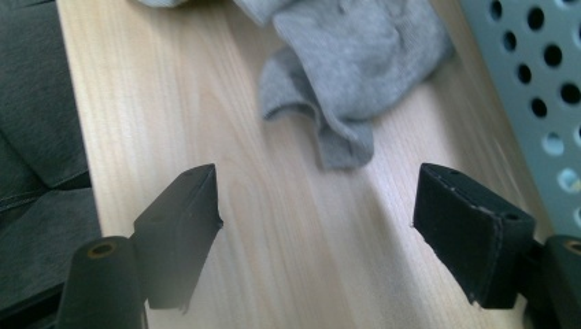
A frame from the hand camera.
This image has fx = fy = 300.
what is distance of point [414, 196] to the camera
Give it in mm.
Roughly 140 mm.
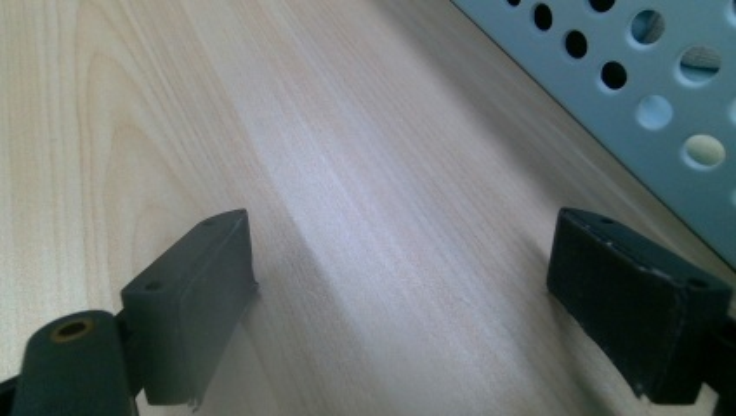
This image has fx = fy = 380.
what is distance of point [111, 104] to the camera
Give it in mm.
Roughly 136 mm.
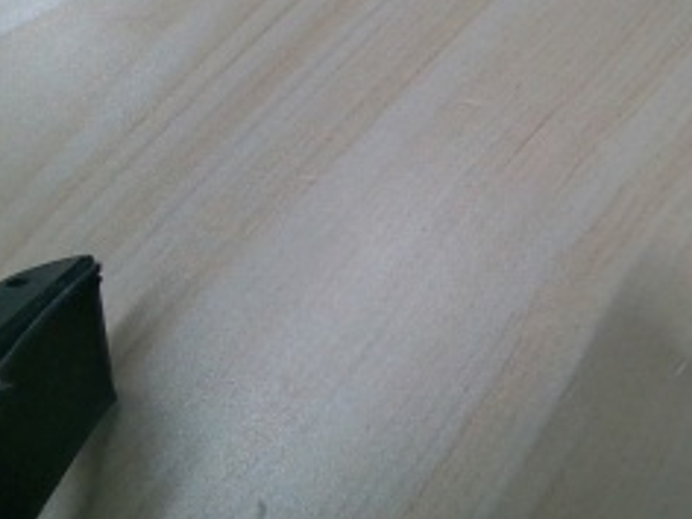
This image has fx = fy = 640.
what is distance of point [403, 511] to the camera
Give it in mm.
Roughly 92 mm.
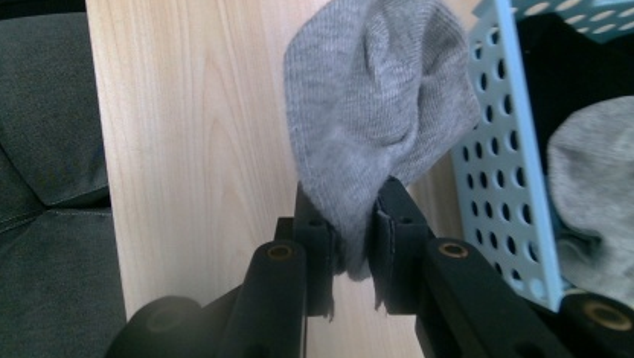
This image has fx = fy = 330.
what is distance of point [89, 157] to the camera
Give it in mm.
Roughly 313 mm.
